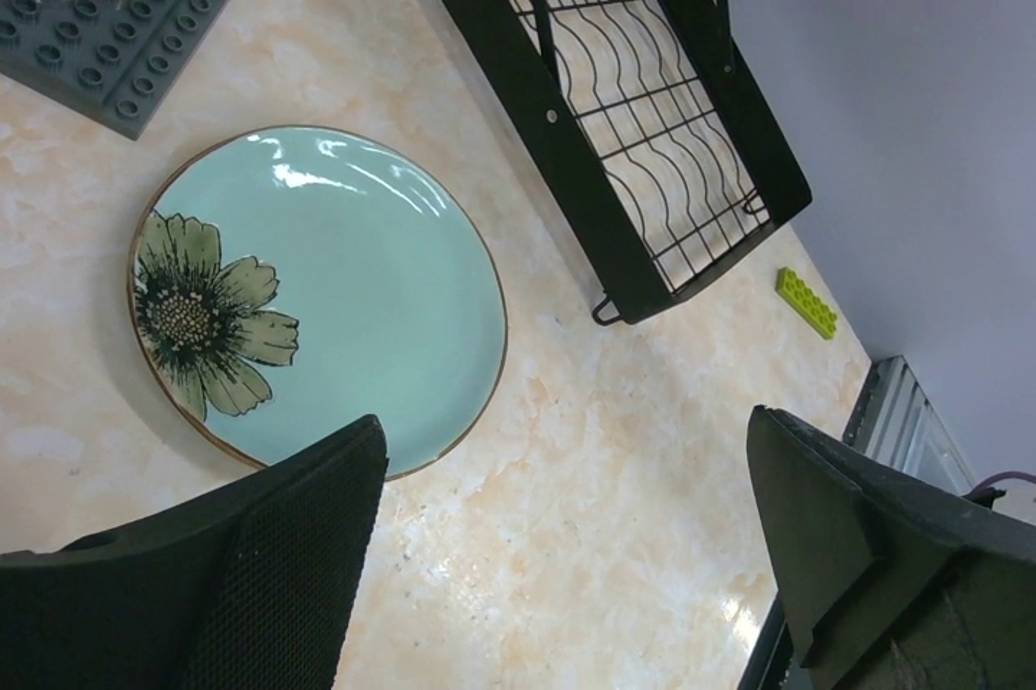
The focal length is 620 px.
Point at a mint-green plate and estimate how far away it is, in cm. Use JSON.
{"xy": [315, 298], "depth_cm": 33.8}
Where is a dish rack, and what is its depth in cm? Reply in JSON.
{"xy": [625, 86], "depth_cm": 54.5}
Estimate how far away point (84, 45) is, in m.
0.288
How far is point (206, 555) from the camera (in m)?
0.074
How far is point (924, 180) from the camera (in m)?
0.675
